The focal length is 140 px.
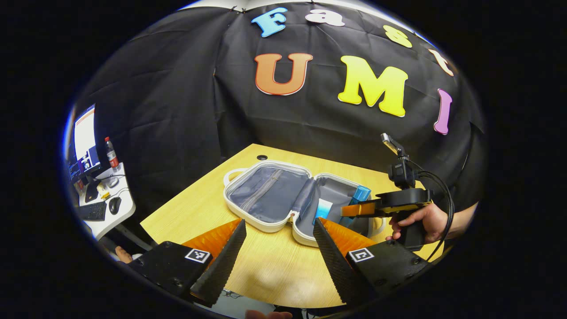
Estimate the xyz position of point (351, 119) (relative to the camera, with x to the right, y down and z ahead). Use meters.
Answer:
(0.314, -0.213, 0.556)

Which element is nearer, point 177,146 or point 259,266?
point 259,266

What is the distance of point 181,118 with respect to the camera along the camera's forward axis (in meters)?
0.527

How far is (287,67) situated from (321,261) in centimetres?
82.1

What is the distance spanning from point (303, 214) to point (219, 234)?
0.263m

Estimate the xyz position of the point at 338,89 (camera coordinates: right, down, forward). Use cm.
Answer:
(24.8, -36.0, 51.2)

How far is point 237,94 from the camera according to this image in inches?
24.96

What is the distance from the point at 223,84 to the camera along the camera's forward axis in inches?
23.50

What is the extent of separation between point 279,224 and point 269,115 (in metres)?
0.580

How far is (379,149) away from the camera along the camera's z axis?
22.37 inches

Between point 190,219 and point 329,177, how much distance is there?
456 millimetres

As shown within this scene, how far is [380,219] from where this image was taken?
332 mm

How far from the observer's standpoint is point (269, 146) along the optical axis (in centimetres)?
76.5

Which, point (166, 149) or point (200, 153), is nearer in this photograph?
point (166, 149)

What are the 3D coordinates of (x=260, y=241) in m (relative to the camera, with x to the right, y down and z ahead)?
(-0.051, 0.213, 0.274)

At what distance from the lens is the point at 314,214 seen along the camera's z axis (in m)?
0.362

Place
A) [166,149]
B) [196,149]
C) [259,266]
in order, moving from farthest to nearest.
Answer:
[196,149] → [166,149] → [259,266]

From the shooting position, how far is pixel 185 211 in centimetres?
30.2

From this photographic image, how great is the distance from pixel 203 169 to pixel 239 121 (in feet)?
1.253

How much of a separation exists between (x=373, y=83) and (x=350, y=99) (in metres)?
0.155

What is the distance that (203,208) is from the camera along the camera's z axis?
32.8 centimetres

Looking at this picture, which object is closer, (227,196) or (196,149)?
(227,196)

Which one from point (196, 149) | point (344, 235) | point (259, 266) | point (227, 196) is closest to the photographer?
point (344, 235)
